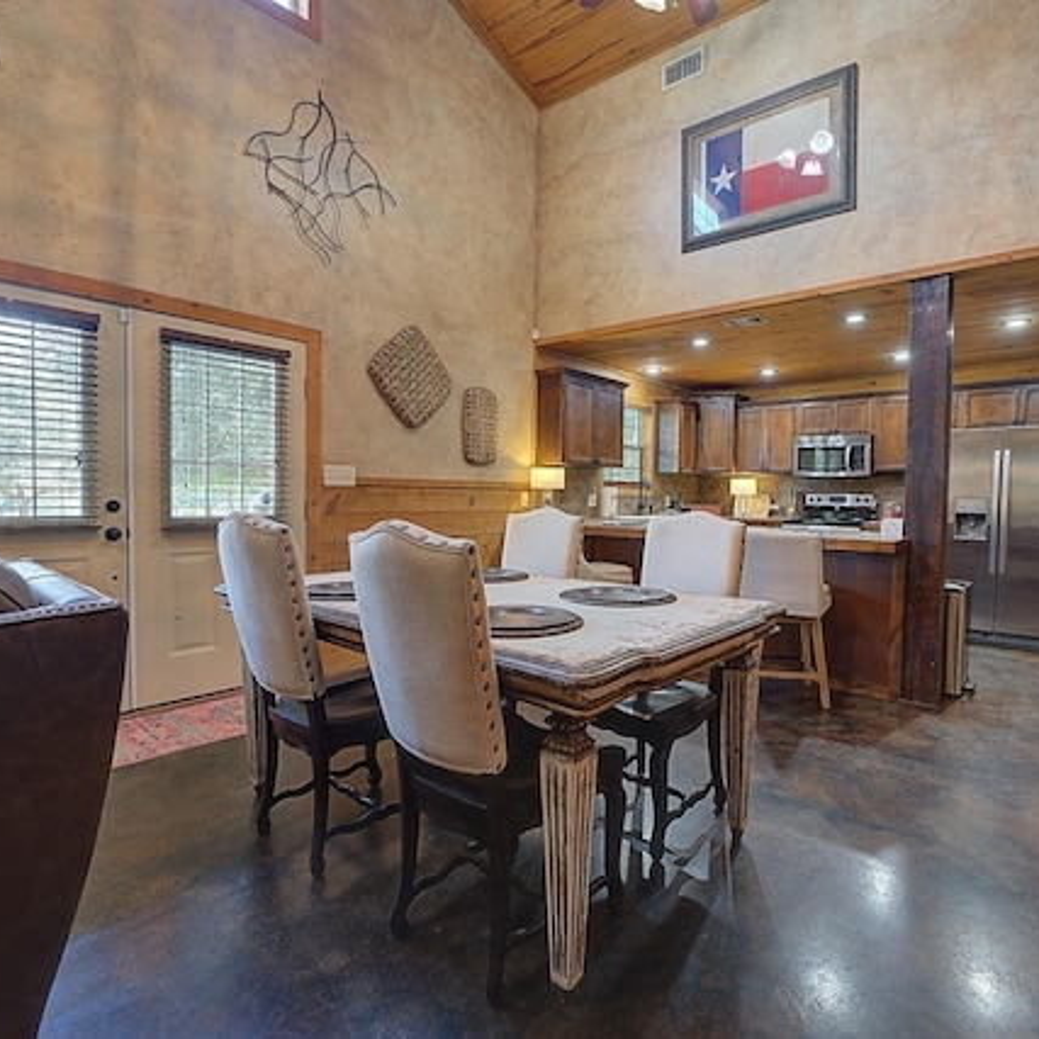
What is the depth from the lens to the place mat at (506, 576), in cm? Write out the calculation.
Edge pixels: (482, 575), (529, 575)
Actual span across the line of sight ≈ 20.2 cm
Span in the image = 529 - 482 = 47 px
Focal length ≈ 650 px
Depth = focal length × actual span / span in the image = 650 × 20.2 / 47 = 279.4 cm
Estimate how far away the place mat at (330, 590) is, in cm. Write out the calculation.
Edge pixels: (306, 590), (354, 590)
Actual span across the line of sight ≈ 17.8 cm
Span in the image = 354 - 306 = 48 px
Depth = focal length × actual span / span in the image = 650 × 17.8 / 48 = 241.0 cm
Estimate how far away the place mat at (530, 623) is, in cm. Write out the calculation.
Edge pixels: (489, 621), (583, 621)
Actual span across the line of sight ≈ 26.5 cm
Span in the image = 583 - 489 = 94 px
Depth = focal length × actual span / span in the image = 650 × 26.5 / 94 = 183.2 cm
